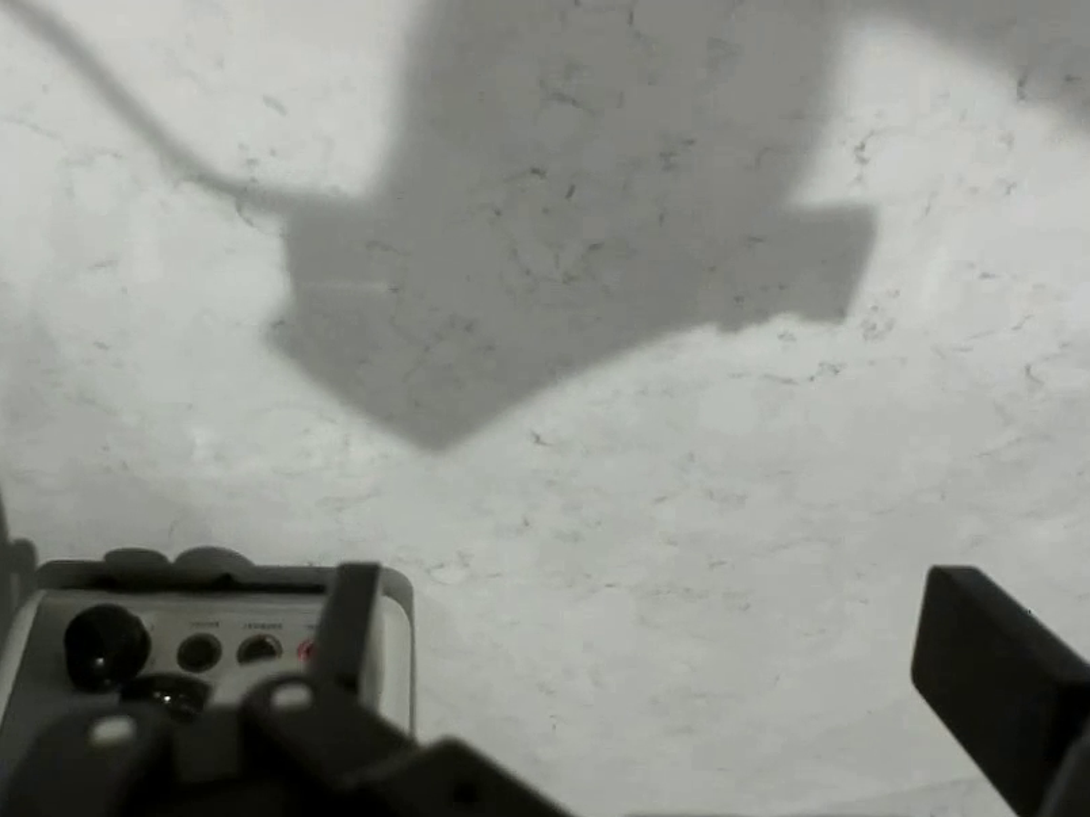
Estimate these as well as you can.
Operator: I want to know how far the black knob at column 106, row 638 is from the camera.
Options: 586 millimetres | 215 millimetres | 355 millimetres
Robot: 355 millimetres
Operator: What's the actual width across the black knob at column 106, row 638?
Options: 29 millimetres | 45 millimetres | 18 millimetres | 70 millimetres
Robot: 29 millimetres
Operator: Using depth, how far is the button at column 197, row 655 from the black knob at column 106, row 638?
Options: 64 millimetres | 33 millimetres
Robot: 33 millimetres
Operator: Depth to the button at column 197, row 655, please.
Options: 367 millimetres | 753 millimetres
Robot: 367 millimetres
